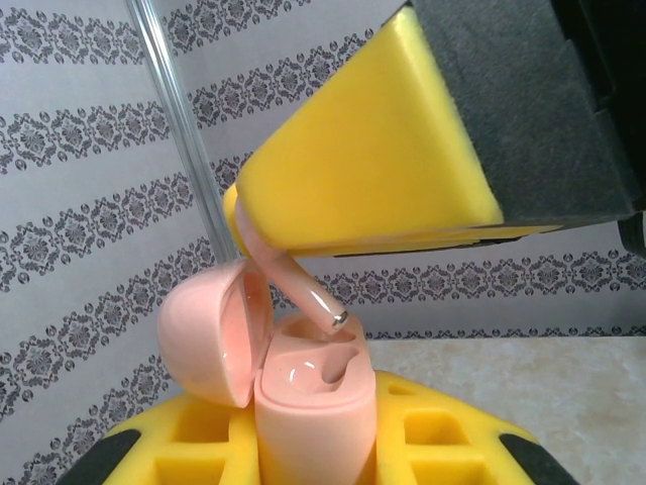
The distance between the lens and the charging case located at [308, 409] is 57 mm.
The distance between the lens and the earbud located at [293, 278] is 74 mm.
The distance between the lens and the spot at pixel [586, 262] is 608 mm.
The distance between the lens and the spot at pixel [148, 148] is 705 mm.
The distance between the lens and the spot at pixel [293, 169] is 64 mm.
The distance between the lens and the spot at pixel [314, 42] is 633 mm.
